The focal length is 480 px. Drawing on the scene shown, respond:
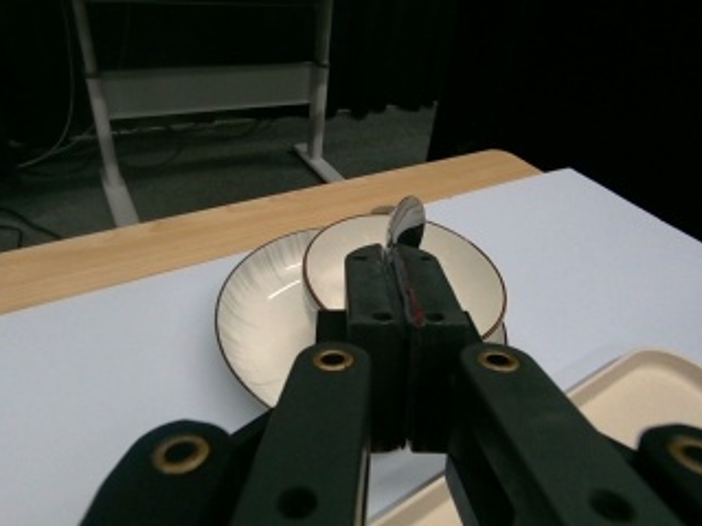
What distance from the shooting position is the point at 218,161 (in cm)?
184.5

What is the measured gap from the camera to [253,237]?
43.0 cm

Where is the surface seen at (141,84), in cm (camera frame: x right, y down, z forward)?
(-65.7, -56.1, 147.2)

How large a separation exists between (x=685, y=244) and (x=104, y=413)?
0.526 meters

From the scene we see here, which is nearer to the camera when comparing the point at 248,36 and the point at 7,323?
the point at 7,323

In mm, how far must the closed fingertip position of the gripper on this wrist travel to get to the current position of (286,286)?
226

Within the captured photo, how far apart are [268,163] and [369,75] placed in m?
0.734

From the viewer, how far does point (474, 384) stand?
6.8 centimetres

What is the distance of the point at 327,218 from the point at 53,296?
242mm

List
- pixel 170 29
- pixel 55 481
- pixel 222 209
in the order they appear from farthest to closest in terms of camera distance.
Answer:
1. pixel 170 29
2. pixel 222 209
3. pixel 55 481

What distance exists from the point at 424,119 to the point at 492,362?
254.1cm

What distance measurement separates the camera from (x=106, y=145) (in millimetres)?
1466

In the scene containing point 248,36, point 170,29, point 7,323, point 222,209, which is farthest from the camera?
point 248,36

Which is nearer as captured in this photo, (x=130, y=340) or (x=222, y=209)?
(x=130, y=340)

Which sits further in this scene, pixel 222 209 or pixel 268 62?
pixel 268 62

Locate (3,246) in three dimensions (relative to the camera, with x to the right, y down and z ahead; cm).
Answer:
(-99.5, -4.7, 133.1)

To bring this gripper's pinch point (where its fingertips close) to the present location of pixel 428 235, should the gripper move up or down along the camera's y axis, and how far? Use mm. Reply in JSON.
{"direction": "up", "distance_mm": 25}

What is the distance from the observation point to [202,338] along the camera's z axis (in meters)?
0.306

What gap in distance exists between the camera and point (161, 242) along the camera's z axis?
40.8 cm

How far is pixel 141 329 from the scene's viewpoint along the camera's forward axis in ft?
1.004

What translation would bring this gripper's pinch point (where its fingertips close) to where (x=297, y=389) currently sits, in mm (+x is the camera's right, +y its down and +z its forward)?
(-15, 10, -48)

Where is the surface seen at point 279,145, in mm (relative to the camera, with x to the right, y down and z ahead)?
(-303, -497, 2012)

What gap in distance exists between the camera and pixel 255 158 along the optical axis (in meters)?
1.896

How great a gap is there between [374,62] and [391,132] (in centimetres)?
33.0

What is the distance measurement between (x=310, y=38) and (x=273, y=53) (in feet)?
0.498

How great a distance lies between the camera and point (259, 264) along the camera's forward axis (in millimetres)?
330

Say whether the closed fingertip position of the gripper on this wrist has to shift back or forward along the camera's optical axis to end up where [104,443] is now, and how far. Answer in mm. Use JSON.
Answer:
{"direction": "forward", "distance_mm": 131}
